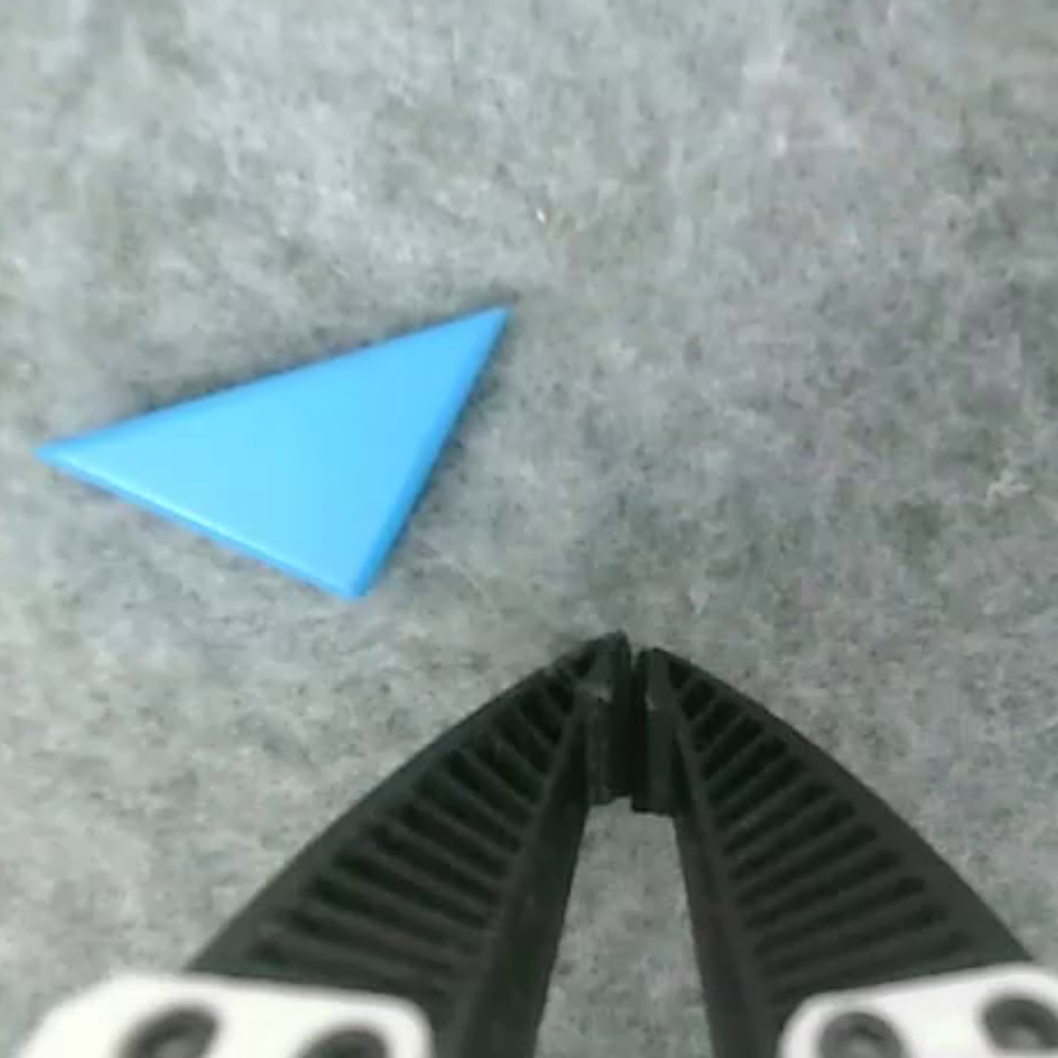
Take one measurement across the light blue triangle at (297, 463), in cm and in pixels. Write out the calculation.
Physical size ~ 2.3 cm
Endpoints: (270, 374), (337, 595)
Size in pixels = sqrt((337 - 270)**2 + (595 - 374)**2) = 231 px
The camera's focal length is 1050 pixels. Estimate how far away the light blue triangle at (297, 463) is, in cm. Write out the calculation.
Depth = focal length * physical size / size in pixels = 1050 * 2.3 / 231 = 10.5 cm
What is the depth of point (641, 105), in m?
0.114
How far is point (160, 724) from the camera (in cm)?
11.7
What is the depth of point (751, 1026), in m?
0.076
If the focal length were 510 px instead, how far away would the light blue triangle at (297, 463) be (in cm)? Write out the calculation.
Depth = focal length * physical size / size in pixels = 510 * 2.3 / 231 = 5.1 cm
